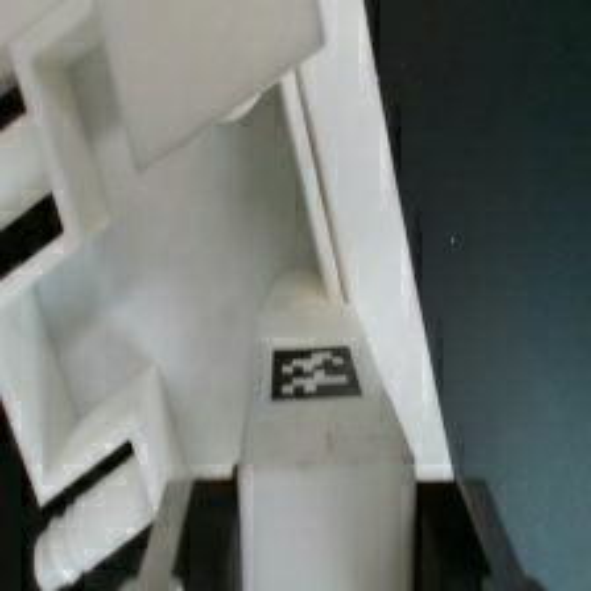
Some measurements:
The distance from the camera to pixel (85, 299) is 5.7 in.
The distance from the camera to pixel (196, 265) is 5.8 in.
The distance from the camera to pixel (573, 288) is 6.5 in.
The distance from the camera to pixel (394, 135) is 5.9 in.
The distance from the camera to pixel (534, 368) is 6.6 in.
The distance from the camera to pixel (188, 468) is 6.1 in.
